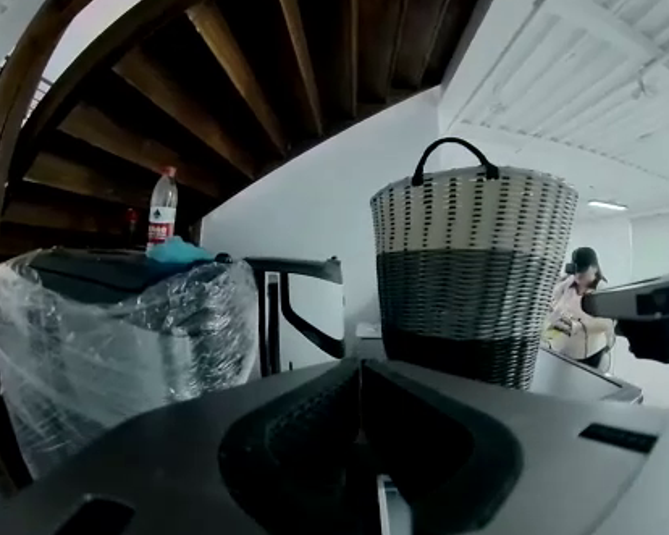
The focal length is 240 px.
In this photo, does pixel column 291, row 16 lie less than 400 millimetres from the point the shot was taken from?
No
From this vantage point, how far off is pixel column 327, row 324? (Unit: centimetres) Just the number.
121.9
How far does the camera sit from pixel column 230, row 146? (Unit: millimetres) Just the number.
1258
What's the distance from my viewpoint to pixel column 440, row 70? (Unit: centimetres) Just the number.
136.1
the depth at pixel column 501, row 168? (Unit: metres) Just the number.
0.307
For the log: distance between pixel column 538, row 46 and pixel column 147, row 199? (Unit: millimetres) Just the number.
2668
